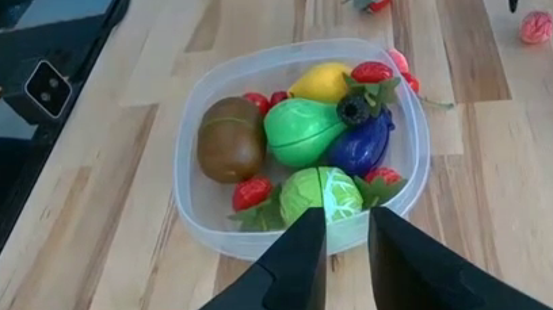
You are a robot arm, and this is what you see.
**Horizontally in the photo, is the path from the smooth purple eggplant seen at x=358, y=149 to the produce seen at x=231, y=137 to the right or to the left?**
left

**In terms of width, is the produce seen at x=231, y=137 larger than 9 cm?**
no

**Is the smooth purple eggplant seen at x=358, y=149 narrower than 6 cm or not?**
yes

